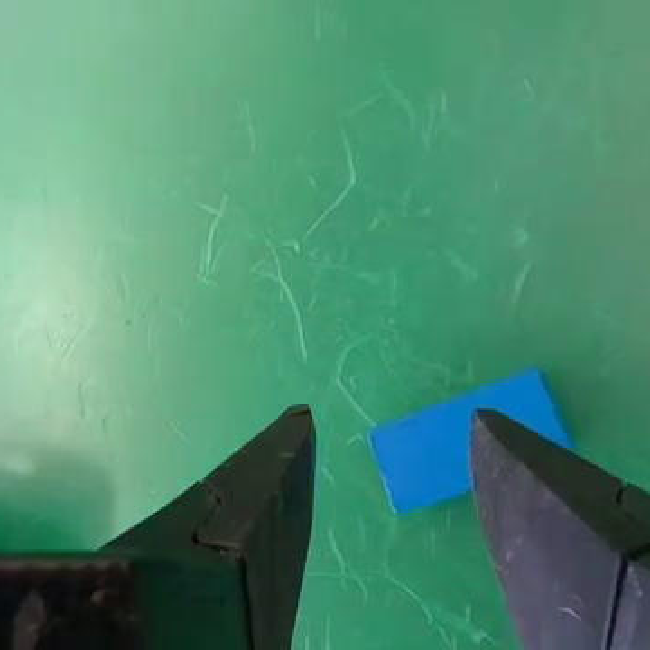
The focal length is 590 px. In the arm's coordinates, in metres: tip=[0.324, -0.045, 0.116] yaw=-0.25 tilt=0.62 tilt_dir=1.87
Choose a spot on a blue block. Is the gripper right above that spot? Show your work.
Blue block: pixel (421, 441)
Spot straight below the gripper: (479, 430)
Error right in the image ≈ -0.015 m
Error up in the image ≈ -0.003 m
Image right, in the arm's axes = (cos(yaw), sin(yaw)) = (cos(-0.25), sin(-0.25)) = (0.969, -0.247)
Image up, in the arm's axes = (-sin(yaw), cos(yaw)) = (0.247, 0.969)
Move = error right · image right + error up · image up = -0.015 · (0.969, -0.247) + (-0.003) · (0.247, 0.969) = (-0.015, 0.001) m
Goal = tip + move = (0.324, -0.045) + (-0.015, 0.001) = (0.309, -0.044) m
Length of the move = √((-0.015)² + 0.001²) = 0.015 m
Lined up (within 0.02 m)? 0.015 < 0.02, so yes
